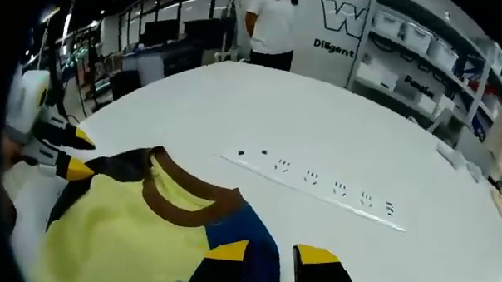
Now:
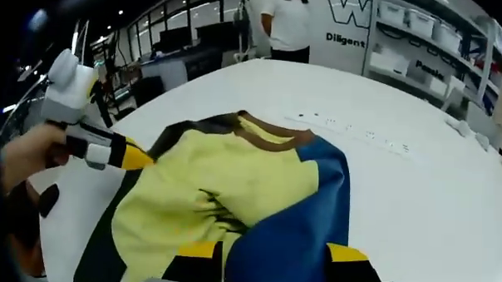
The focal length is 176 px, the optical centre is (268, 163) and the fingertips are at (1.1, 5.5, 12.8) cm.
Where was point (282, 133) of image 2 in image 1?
[202, 191]
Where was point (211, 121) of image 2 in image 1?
[127, 160]
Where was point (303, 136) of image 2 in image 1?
[225, 201]
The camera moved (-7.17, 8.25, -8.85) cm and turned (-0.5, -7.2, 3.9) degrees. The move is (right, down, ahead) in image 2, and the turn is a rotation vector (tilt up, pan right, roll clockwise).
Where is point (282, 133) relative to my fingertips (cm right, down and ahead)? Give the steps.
Match in image 1: (202, 191)
Lens distortion: small
Without the rotation = (202, 191) rotated by (0.5, 7.2, -3.9) degrees = (228, 192)
Disparity in y = 192 − 133 = 59 px
Pixels from centre = 192 − 163 = 29 px
Depth = (focal length × move down − pixels from centre × move ahead) ÷ disparity = (176 × 8.25 − 29 × (-8.85)) ÷ 59 = (1452 − (-256.65)) ÷ 59 = 1708.65 ÷ 59 = 29.0 cm
Right of the camera = (x − centre x) × depth ÷ focal length = (282 − 268) × 29.0 ÷ 176 = 2.3 cm
Down from the camera = (y − centre y) × depth ÷ focal length = (133 − 163) × 29.0 ÷ 176 = -4.9 cm
Offset = (right, down, depth) − fingertips = (2.3, -4.9, 29.0) − (1.1, 5.5, 12.8) = (1.2, -10.4, 16.2) cm
Would closing now pinch that exact spot? no
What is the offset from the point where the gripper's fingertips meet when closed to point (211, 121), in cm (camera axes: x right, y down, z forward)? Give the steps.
Match in image 1: (127, 160)
Lens distortion: too large to triangulate
Depth by eye ≈ 30.2 cm
Right of the camera ≈ -10.4 cm
Down from the camera ≈ -7.6 cm
Offset = (right, down, depth) − fingertips = (-10.4, -7.6, 30.2) − (1.1, 5.5, 12.8) = (-11.5, -13.1, 17.4) cm
Would closing now pinch that exact spot? no
